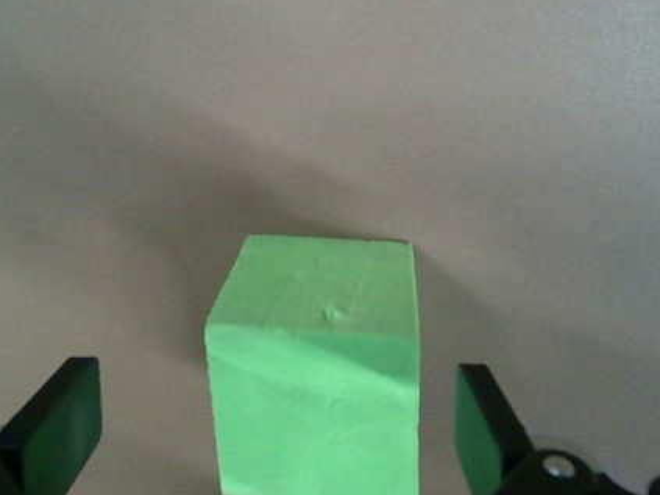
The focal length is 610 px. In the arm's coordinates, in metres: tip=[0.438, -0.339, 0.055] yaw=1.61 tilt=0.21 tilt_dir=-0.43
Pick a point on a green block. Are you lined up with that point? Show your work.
Green block: pixel (315, 377)
Where the gripper would land: (281, 383)
Offset right in the image ≈ 0.010 m
Offset up in the image ≈ 0.003 m
Image right, in the arm's axes = (cos(yaw), sin(yaw)) = (cos(1.61), sin(1.61)) = (-0.039, 0.999)
Image up, in the arm's axes = (-sin(yaw), cos(yaw)) = (-0.999, -0.039)
Move = offset right × image right + offset up × image up = 0.010 × (-0.039, 0.999) + 0.003 × (-0.999, -0.039) = (-0.003, 0.010) m
Target = tip + move = (0.438, -0.339) + (-0.003, 0.010) = (0.435, -0.329) m
Length of the move = √((-0.003)² + 0.010²) = 0.010 m
Lined up (within 0.02 m)? 0.010 < 0.02, so yes
